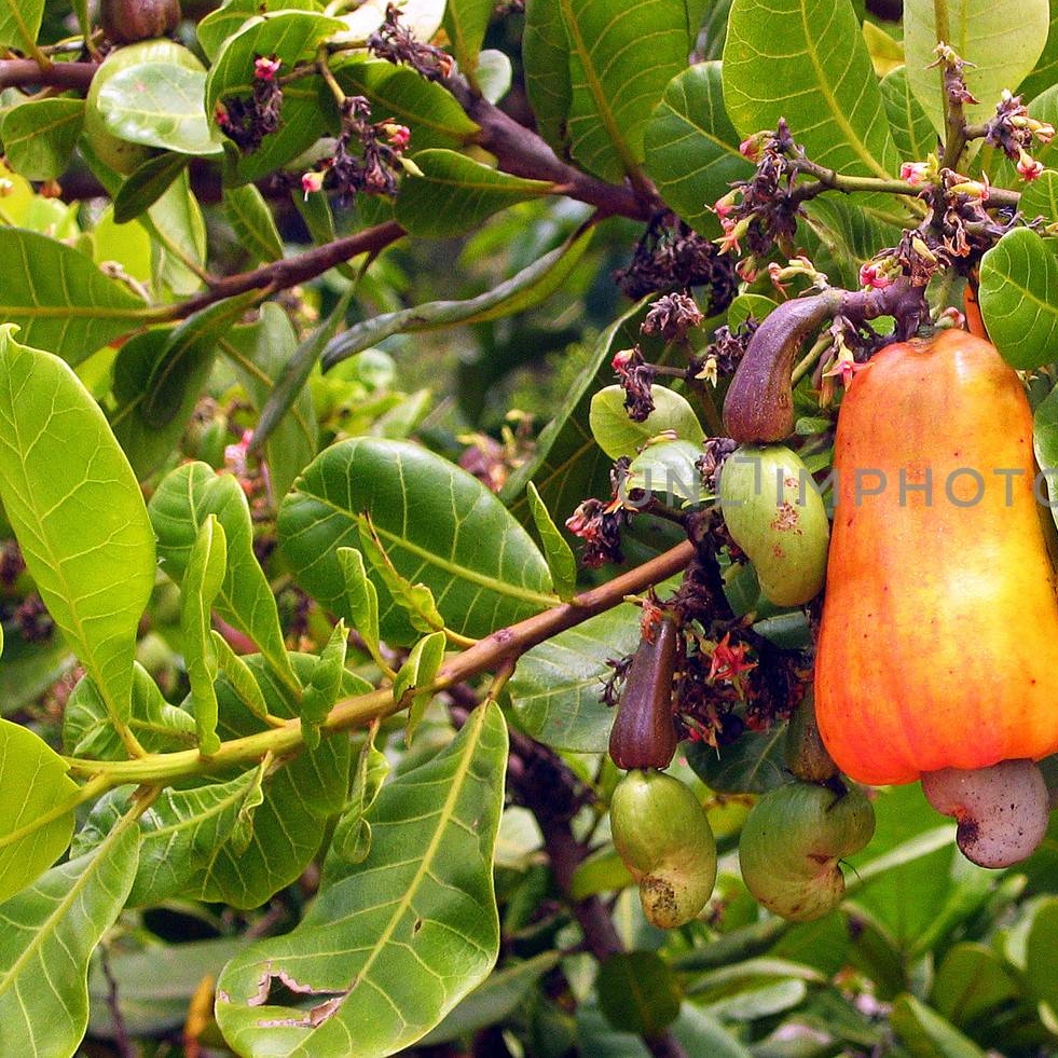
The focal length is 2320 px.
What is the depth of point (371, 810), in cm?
47.2
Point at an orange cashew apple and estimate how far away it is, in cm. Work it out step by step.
Position in the image: (949, 589)
Edges: (923, 341), (975, 859)
Span in pixels = sqrt((975 - 923)**2 + (859 - 341)**2) = 521 px
Real span ~ 9.4 cm
Depth = focal length * real span / span in pixels = 2320 * 9.4 / 521 = 41.9 cm
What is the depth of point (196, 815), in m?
0.465
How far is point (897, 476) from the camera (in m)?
0.424
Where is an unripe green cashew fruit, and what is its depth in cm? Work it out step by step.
Position in the image: (664, 847)
Edges: (641, 770), (687, 920)
Span in pixels = sqrt((687 - 641)**2 + (920 - 770)**2) = 157 px
Real span ~ 3.1 cm
Depth = focal length * real span / span in pixels = 2320 * 3.1 / 157 = 45.8 cm
